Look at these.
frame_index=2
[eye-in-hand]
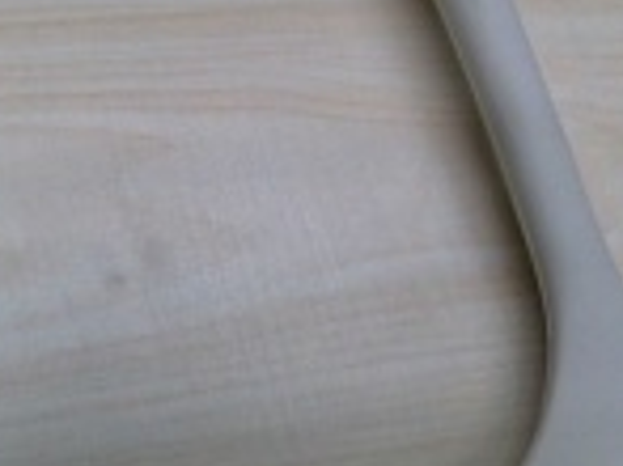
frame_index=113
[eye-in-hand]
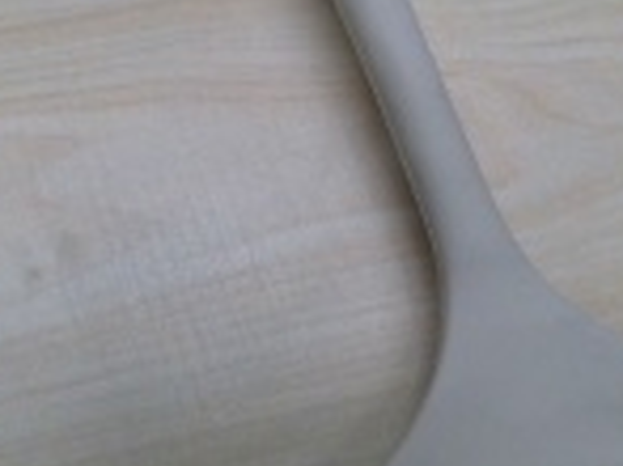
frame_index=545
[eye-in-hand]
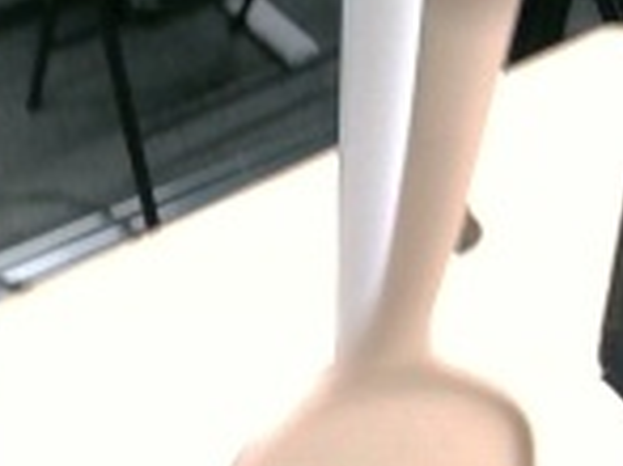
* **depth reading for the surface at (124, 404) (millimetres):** 436
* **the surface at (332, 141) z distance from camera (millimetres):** 1590
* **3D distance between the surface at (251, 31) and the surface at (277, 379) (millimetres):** 1423
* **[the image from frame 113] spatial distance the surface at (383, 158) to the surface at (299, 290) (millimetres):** 34
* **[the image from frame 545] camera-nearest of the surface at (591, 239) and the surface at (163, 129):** surface at (591, 239)
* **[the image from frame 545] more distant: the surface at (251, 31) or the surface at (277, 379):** surface at (251, 31)
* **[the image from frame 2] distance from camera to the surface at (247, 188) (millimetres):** 178
